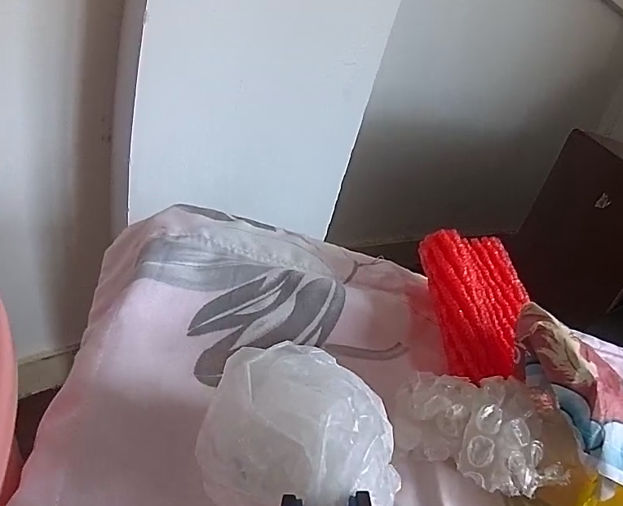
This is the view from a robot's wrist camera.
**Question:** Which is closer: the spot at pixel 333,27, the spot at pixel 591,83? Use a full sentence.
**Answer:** Between the spot at pixel 333,27 and the spot at pixel 591,83, the one more in the foreground is the spot at pixel 333,27.

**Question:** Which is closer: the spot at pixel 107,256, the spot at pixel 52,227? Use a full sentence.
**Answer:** Between the spot at pixel 107,256 and the spot at pixel 52,227, the one more in the foreground is the spot at pixel 107,256.

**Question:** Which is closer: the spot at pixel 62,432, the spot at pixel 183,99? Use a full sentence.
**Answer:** Between the spot at pixel 62,432 and the spot at pixel 183,99, the one more in the foreground is the spot at pixel 62,432.

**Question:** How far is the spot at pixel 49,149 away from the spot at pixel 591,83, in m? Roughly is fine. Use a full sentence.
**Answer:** In the real scene, the spot at pixel 49,149 and the spot at pixel 591,83 are separated by 1.26 m, point to point.

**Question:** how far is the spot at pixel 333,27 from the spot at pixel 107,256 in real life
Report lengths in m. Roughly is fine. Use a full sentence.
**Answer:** The spot at pixel 333,27 lies at a distance from the spot at pixel 107,256 of about 0.36 m.

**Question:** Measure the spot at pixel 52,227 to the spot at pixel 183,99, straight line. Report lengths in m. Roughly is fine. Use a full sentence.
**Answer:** The vector from the spot at pixel 52,227 to the spot at pixel 183,99 has a length of 0.25 m.

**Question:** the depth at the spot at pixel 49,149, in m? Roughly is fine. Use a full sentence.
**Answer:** The z-distance from the camera to the spot at pixel 49,149 is 0.53 m.

